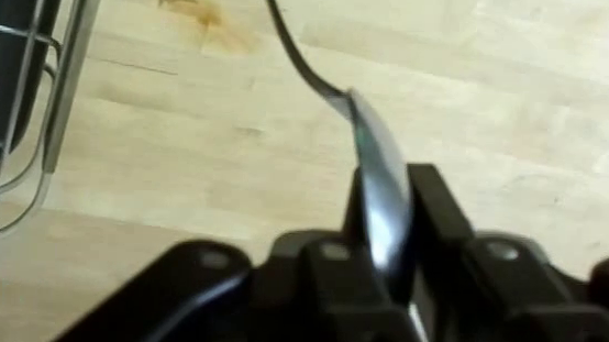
the depth at the point at (246, 144)? Answer in meters.
Answer:
0.557
Distance of the point at (124, 195) from the lens? Answer in meters.
Answer:
0.557
How far into the scene is the point at (21, 101), counting from the camera? Answer in meters.
Answer:
0.443
